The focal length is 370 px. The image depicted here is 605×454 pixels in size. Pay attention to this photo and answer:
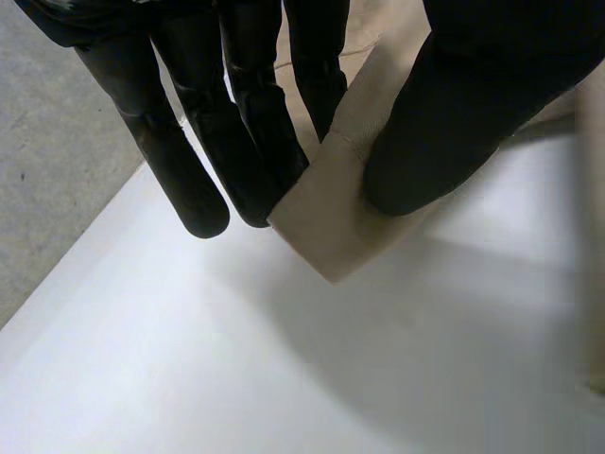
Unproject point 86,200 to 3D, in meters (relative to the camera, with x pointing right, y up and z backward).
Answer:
(-0.306, 0.042, -0.519)

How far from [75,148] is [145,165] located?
0.09 metres

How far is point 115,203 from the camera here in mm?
500

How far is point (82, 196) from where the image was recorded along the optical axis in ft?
1.69

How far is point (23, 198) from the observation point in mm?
476

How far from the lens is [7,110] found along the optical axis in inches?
17.76

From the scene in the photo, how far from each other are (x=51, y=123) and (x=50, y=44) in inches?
3.80

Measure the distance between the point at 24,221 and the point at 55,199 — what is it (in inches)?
1.82

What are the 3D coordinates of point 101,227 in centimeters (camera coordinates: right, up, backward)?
(-25.9, 0.3, -47.3)

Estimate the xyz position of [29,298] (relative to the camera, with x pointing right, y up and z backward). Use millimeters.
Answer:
(-357, -89, -480)

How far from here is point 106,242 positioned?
16.83 inches

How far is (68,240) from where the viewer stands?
515 millimetres

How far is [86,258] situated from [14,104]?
0.21 m

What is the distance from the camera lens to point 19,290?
19.33 inches

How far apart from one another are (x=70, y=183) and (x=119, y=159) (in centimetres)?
7.2

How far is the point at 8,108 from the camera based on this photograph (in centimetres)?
45.1

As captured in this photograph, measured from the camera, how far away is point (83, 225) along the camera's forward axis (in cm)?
52.2
